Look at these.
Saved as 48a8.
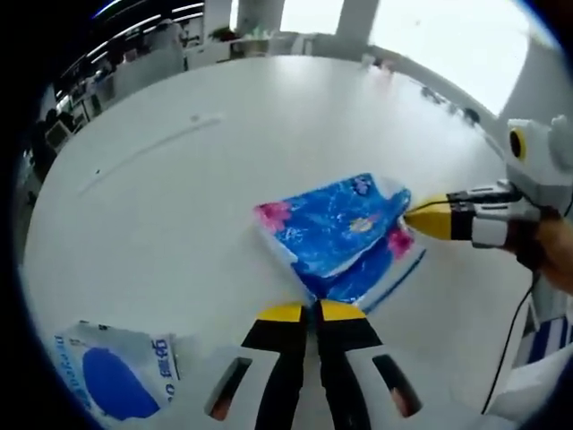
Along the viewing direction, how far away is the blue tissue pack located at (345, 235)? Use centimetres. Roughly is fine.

15 centimetres

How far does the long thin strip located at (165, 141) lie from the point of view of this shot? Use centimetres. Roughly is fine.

21 centimetres

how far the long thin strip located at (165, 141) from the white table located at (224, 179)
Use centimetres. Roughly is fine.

15 centimetres

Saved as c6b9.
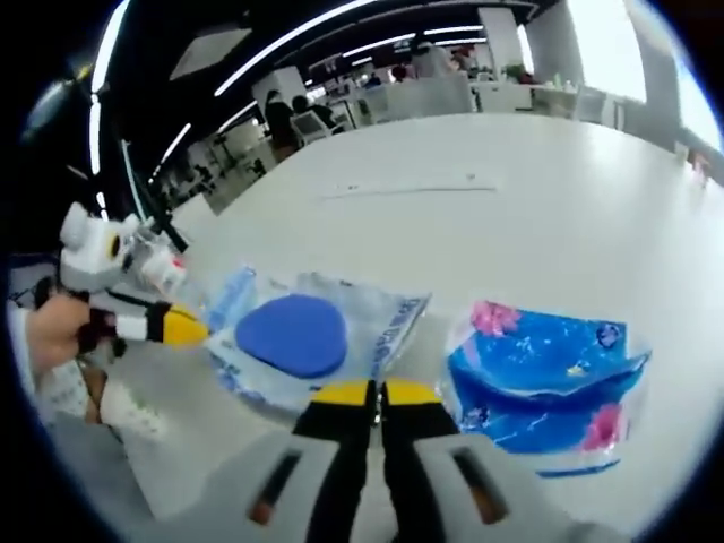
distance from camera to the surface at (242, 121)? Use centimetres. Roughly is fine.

399 centimetres

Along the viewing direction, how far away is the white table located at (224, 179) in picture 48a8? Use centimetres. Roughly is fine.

18 centimetres

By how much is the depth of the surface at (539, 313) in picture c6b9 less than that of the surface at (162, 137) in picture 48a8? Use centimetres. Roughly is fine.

7 centimetres

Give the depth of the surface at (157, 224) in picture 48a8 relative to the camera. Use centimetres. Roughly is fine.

14 centimetres

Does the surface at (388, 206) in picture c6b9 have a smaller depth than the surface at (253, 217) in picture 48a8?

no

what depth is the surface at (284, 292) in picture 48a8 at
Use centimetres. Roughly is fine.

13 centimetres

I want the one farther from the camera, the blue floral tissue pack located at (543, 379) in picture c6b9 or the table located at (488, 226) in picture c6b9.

the table

